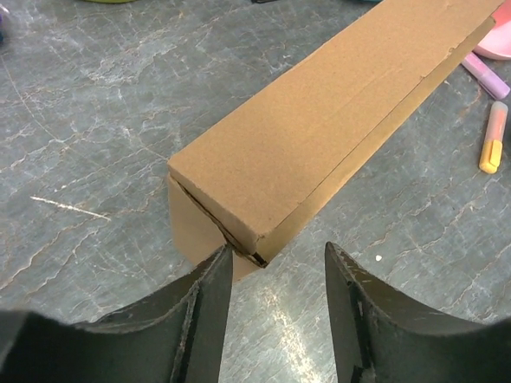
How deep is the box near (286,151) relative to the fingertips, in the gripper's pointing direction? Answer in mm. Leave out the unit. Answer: 36
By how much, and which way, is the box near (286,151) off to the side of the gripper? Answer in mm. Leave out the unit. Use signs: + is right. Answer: 4
